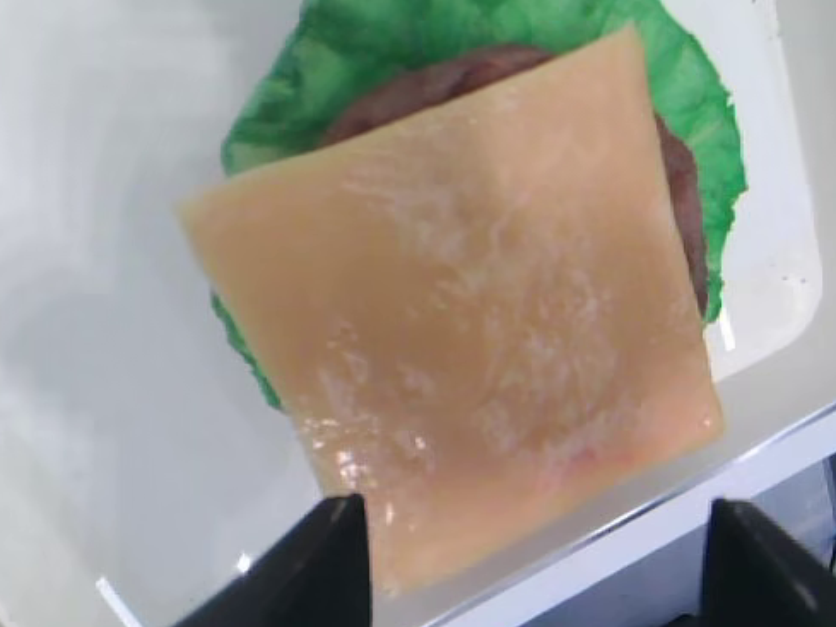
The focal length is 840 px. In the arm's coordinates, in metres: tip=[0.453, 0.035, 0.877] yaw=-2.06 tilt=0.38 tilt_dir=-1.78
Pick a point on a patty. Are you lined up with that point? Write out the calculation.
Patty: at (419, 89)
Where the gripper would land: (456, 428)
Error right in the picture ~ -0.003 m
Error up in the picture ~ 0.062 m
Picture right, in the arm's axes = (cos(yaw), sin(yaw)) = (cos(-2.06), sin(-2.06)) = (-0.470, -0.883)
Picture up, in the arm's axes = (-sin(yaw), cos(yaw)) = (0.883, -0.470)
Move = error right * picture right + error up * picture up = -0.003 * (-0.470, -0.883) + 0.062 * (0.883, -0.470) = (0.056, -0.026) m
New position = tip + move = (0.453, 0.035) + (0.056, -0.026) = (0.509, 0.009) m
Length of the move = sqrt(0.056**2 + (-0.026)**2) = 0.062 m
Lined up (within 0.02 m)? 0.062 >= 0.02, so no
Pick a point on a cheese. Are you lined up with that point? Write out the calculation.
Cheese: at (453, 286)
Where the gripper would land: (456, 428)
Error right in the picture ~ 0.000 m
Error up in the picture ~ 0.027 m
Picture right, in the arm's axes = (cos(yaw), sin(yaw)) = (cos(-2.06), sin(-2.06)) = (-0.470, -0.883)
Picture up, in the arm's axes = (-sin(yaw), cos(yaw)) = (0.883, -0.470)
Move = error right * picture right + error up * picture up = 0.000 * (-0.470, -0.883) + 0.027 * (0.883, -0.470) = (0.024, -0.013) m
New position = tip + move = (0.453, 0.035) + (0.024, -0.013) = (0.477, 0.022) m
Length of the move = sqrt(0.024**2 + (-0.013)**2) = 0.027 m
Lined up (within 0.02 m)? 0.027 >= 0.02, so no
